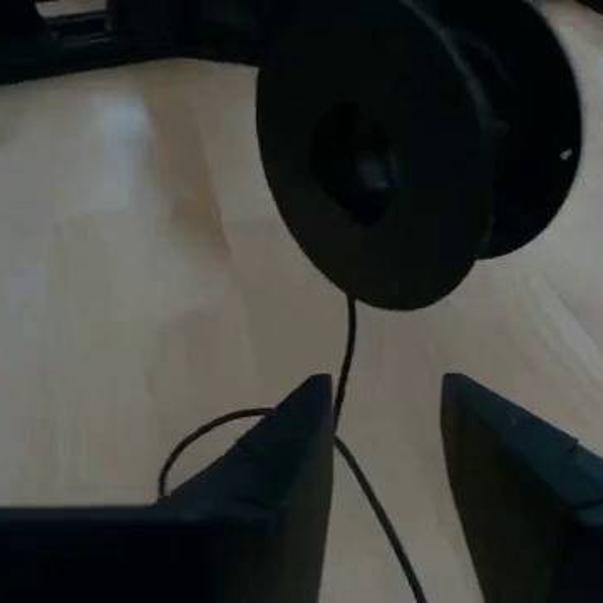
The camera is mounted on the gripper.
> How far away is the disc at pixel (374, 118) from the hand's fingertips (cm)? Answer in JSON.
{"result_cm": 5}
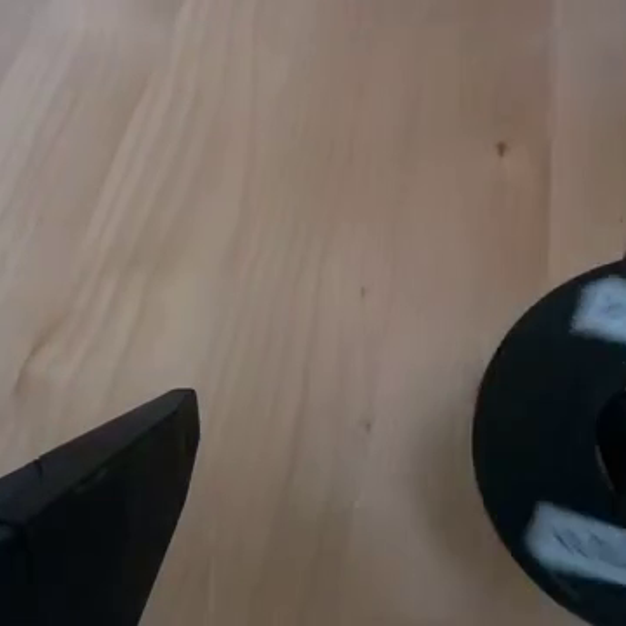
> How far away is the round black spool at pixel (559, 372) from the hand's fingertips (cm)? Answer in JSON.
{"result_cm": 3}
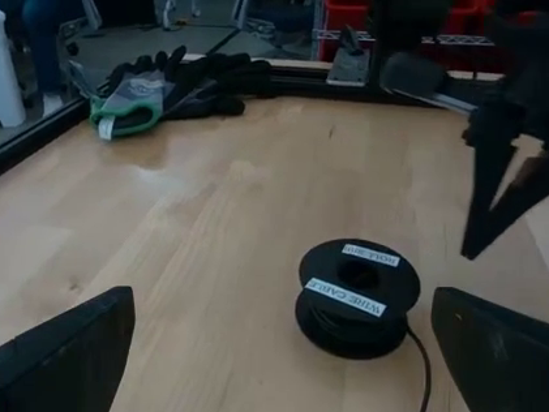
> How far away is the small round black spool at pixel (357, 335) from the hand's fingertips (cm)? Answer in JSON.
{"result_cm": 14}
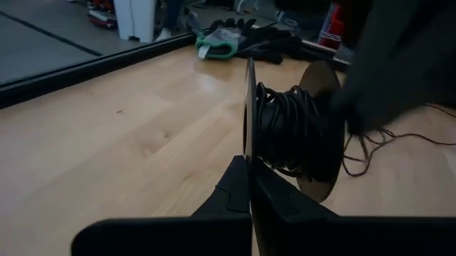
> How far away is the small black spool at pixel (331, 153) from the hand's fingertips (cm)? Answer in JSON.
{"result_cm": 4}
